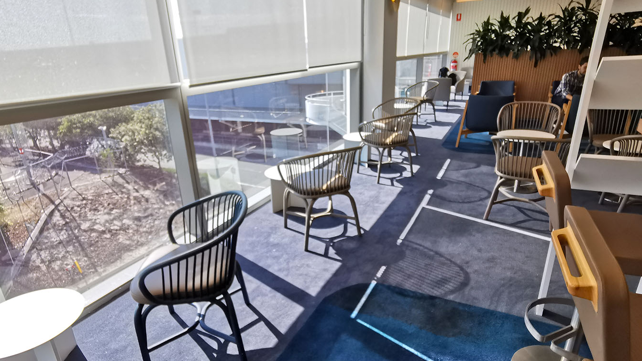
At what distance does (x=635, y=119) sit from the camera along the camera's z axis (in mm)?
3926

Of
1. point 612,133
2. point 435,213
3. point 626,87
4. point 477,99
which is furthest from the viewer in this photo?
point 477,99

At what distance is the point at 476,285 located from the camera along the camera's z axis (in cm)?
224

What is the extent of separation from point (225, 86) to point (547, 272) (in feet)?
7.79

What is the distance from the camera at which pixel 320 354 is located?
5.73 feet

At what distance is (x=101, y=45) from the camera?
72.3 inches

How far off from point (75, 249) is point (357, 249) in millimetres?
1868

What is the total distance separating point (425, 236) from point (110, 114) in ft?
7.85

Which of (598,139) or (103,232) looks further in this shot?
(598,139)

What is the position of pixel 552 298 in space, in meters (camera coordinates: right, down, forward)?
(1.00, 0.51, 1.54)

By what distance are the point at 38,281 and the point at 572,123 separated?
557 centimetres

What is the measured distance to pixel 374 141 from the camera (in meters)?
3.88

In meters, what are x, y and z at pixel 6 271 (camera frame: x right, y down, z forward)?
(-1.65, 0.48, 1.81)

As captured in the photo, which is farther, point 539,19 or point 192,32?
point 539,19

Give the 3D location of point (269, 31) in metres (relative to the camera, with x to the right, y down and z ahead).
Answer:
(-0.43, -1.23, 2.96)

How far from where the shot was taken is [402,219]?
315cm

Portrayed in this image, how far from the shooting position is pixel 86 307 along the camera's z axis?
205 cm

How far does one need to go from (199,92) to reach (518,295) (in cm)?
244

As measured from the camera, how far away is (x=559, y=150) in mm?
2888

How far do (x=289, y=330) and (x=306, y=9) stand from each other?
2884 mm

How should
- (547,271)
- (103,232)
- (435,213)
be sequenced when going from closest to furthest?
(547,271) < (103,232) < (435,213)

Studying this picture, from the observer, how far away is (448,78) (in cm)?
746

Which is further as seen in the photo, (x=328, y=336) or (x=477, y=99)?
(x=477, y=99)
